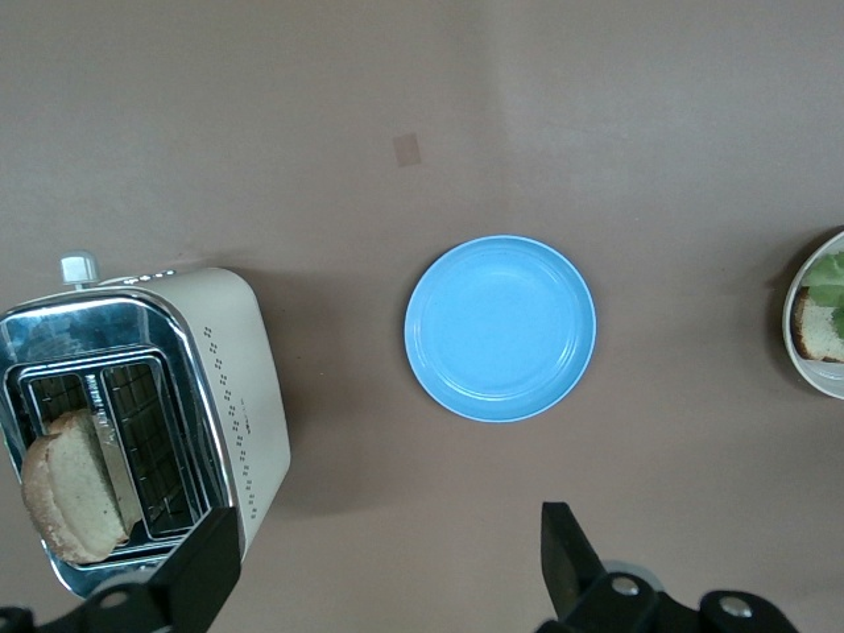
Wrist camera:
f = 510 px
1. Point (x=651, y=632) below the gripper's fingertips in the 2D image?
Yes.
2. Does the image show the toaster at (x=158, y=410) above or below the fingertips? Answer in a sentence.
In the image, the toaster at (x=158, y=410) is above the fingertips.
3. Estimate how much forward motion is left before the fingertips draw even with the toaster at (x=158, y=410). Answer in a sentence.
The along-axis distance from the fingertips to the toaster at (x=158, y=410) works out to 230 millimetres.
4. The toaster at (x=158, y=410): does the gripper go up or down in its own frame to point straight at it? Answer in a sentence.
To aim directly at the toaster at (x=158, y=410), the end effector must shift, in its own frame, down.
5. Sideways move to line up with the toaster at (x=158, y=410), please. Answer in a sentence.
Relative to the jaws, the side-to-side position of the toaster at (x=158, y=410) is 199 millimetres to the left.
